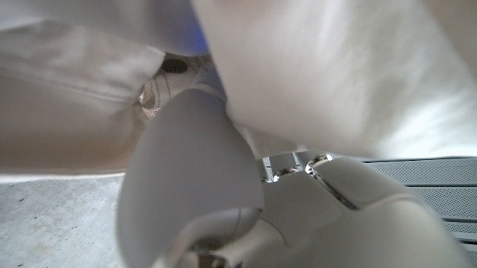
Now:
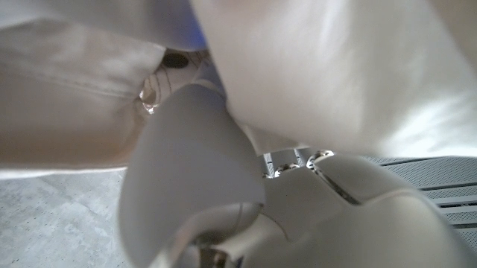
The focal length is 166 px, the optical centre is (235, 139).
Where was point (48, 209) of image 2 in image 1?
[100, 183]
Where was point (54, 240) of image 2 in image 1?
[104, 211]
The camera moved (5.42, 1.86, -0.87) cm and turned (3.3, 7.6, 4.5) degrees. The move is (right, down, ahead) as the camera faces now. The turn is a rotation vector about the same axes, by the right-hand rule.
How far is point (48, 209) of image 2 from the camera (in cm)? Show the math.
Same point in image 1: (100, 183)
Lens distortion: small, but non-square pixels can throw off triangulation
Depth by eye ≈ 63.1 cm
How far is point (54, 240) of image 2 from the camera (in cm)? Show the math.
Same point in image 1: (104, 211)
Lens distortion: small, but non-square pixels can throw off triangulation
Depth by eye ≈ 63.1 cm
